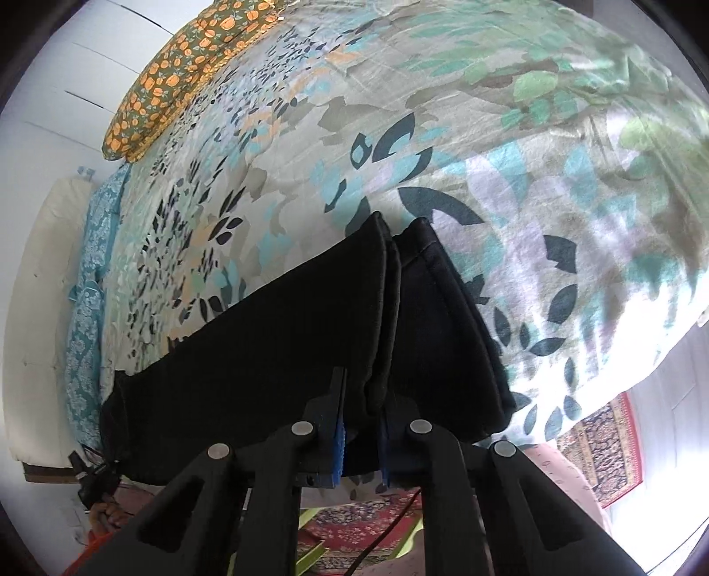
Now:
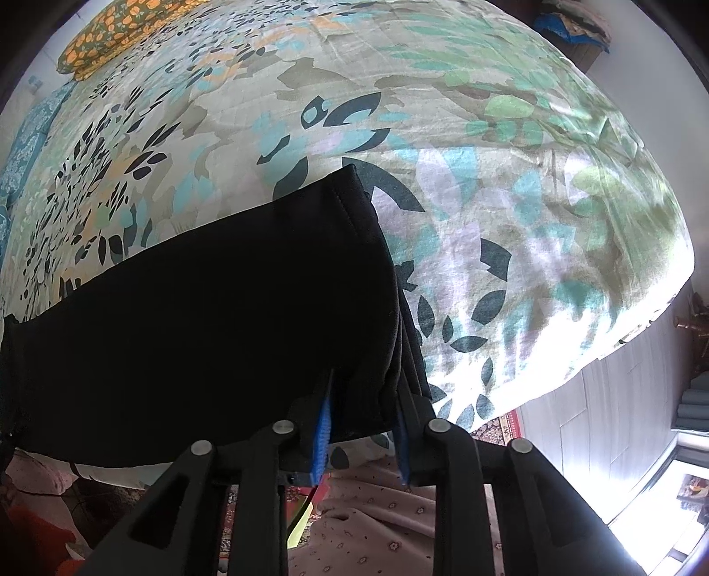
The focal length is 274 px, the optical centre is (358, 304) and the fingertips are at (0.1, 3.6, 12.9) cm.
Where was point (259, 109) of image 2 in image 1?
[311, 159]
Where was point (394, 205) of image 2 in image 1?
[455, 223]
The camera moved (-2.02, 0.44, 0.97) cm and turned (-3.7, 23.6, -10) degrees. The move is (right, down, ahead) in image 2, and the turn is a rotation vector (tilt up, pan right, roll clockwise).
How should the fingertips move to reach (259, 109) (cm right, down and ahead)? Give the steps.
Same point in image 1: (311, 159)
Lens distortion: too large to triangulate
Estimated depth ≈ 18.6 cm
Right of the camera ≈ -8.9 cm
Down from the camera ≈ -17.5 cm
Offset = (right, down, depth) - fingertips = (-8.9, -17.5, 18.6) - (0.1, 3.6, 12.9) = (-9.0, -21.1, 5.7) cm
Would the fingertips close on that exact spot? no
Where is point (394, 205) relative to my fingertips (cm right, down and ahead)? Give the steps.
Same point in image 1: (455, 223)
Lens distortion: too large to triangulate
Estimated depth ≈ 15.8 cm
Right of the camera ≈ 2.2 cm
Down from the camera ≈ -6.1 cm
Offset = (right, down, depth) - fingertips = (2.2, -6.1, 15.8) - (0.1, 3.6, 12.9) = (2.1, -9.7, 2.9) cm
Would the fingertips close on that exact spot? no
